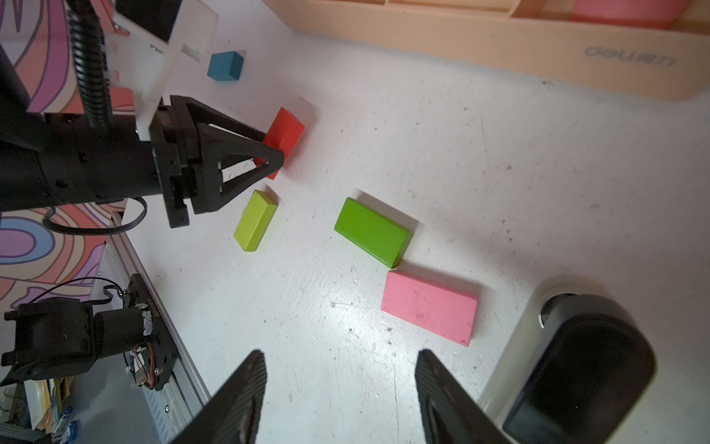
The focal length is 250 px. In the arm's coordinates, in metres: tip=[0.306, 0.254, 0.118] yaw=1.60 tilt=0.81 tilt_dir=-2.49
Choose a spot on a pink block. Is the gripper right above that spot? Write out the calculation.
Pink block: pixel (422, 302)
Where the gripper would land: (415, 320)
Error right in the picture ≈ 0.005 m
Error up in the picture ≈ 0.012 m
Picture right, in the arm's axes = (cos(yaw), sin(yaw)) = (cos(1.60), sin(1.60)) = (-0.029, 1.000)
Picture up, in the arm's axes = (-sin(yaw), cos(yaw)) = (-1.000, -0.029)
Move = error right × picture right + error up × picture up = 0.005 × (-0.029, 1.000) + 0.012 × (-1.000, -0.029) = (-0.012, 0.005) m
New position = tip + move = (0.306, 0.254) + (-0.012, 0.005) = (0.294, 0.259) m
Distance to move = √((-0.012)² + 0.005²) = 0.013 m
Lined up (within 0.02 m)? 0.013 < 0.02, so yes
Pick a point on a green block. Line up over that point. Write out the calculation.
Green block: pixel (366, 228)
Where the gripper would land: (415, 320)
Error right in the picture ≈ -0.036 m
Error up in the picture ≈ 0.062 m
Picture right, in the arm's axes = (cos(yaw), sin(yaw)) = (cos(1.60), sin(1.60)) = (-0.029, 1.000)
Picture up, in the arm's axes = (-sin(yaw), cos(yaw)) = (-1.000, -0.029)
Move = error right × picture right + error up × picture up = -0.036 × (-0.029, 1.000) + 0.062 × (-1.000, -0.029) = (-0.061, -0.038) m
New position = tip + move = (0.306, 0.254) + (-0.061, -0.038) = (0.245, 0.216) m
Distance to move = √((-0.061)² + (-0.038)²) = 0.072 m
Lined up before moving (within 0.02 m)? 0.072 ≥ 0.02, so no
